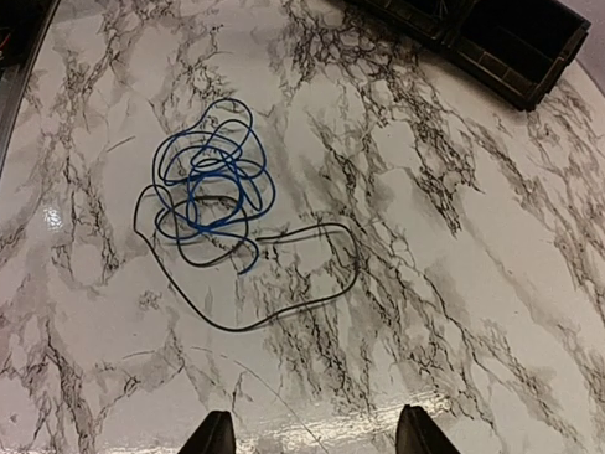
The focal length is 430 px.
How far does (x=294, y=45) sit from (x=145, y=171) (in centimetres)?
21.6

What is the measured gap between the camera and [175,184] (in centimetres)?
33.1

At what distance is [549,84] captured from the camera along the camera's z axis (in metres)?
0.362

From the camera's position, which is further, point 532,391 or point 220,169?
point 220,169

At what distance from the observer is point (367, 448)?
244 millimetres

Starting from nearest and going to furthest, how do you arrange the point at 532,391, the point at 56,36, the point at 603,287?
the point at 532,391 < the point at 603,287 < the point at 56,36

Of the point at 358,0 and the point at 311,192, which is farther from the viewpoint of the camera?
the point at 358,0

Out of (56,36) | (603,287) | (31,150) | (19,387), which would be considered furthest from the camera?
(56,36)

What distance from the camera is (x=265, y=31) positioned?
1.453 feet

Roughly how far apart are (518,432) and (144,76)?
453 millimetres

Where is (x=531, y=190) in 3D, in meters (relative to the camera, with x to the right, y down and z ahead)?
(0.213, -0.033, 0.359)

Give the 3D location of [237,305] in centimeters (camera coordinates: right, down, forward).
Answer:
(-4.4, 5.4, 28.6)

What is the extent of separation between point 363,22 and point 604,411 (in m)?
0.473

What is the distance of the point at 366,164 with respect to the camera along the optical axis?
35.6cm

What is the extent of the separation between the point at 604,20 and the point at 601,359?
0.468 m

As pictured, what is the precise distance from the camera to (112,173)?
0.333 metres

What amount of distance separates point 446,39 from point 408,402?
35.5 centimetres

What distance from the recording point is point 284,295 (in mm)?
293

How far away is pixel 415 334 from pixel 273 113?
22.7cm

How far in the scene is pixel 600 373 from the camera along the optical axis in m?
0.273

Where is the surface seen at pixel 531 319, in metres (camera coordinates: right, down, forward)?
(0.177, 0.073, 0.295)

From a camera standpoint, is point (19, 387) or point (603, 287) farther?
point (603, 287)

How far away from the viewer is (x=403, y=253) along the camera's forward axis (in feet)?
1.036
